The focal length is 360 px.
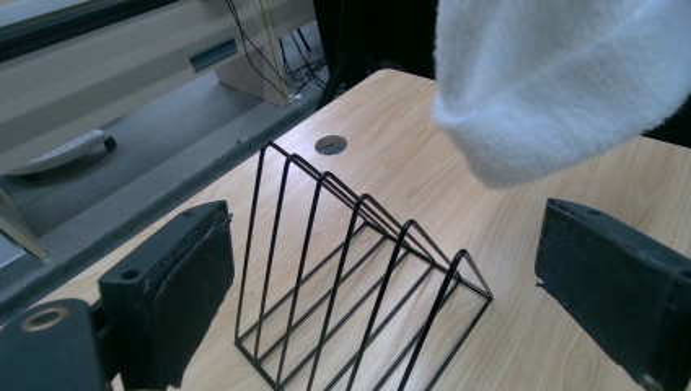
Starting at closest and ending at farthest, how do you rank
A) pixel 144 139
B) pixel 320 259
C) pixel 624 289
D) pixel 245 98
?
1. pixel 624 289
2. pixel 320 259
3. pixel 144 139
4. pixel 245 98

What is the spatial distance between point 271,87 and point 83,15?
0.97 metres

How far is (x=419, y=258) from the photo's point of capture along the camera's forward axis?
380 millimetres

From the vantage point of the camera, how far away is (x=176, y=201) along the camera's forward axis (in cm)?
136.2

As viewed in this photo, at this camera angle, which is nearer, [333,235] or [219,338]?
[219,338]

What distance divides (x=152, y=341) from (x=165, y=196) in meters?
1.49

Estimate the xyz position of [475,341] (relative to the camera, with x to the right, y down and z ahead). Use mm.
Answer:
(115, 129, 313)

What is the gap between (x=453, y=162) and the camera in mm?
484

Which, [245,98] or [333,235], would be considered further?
[245,98]

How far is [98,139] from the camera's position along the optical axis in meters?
1.58

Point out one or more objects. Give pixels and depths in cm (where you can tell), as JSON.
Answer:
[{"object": "hat", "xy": [563, 80]}, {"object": "rack", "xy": [351, 276], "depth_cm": 37.3}]

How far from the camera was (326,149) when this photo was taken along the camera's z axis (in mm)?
533

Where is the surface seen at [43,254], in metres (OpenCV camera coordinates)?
(-1.041, 0.203, 1.206)

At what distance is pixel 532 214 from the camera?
1.336 ft

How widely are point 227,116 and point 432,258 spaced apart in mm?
1614

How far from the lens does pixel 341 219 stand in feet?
1.42

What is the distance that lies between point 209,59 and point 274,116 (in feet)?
1.35

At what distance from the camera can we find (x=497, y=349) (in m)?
0.31
